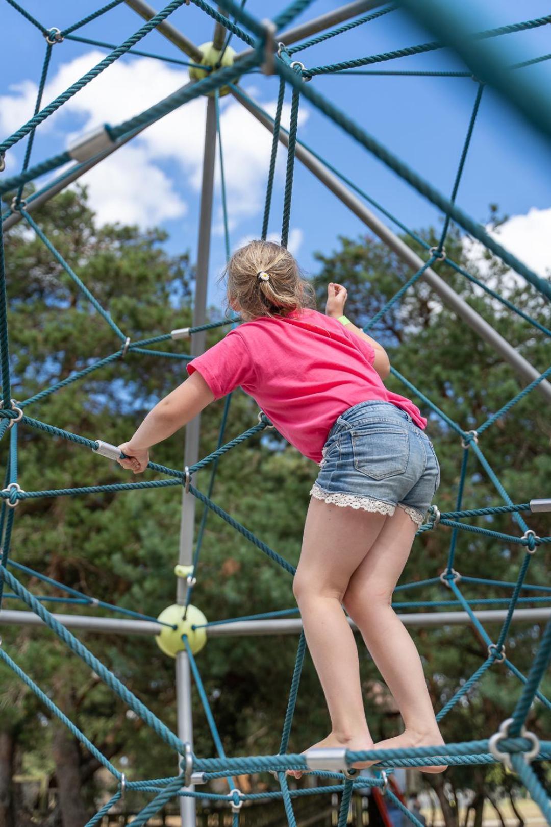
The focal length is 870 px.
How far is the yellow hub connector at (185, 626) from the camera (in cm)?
274.0
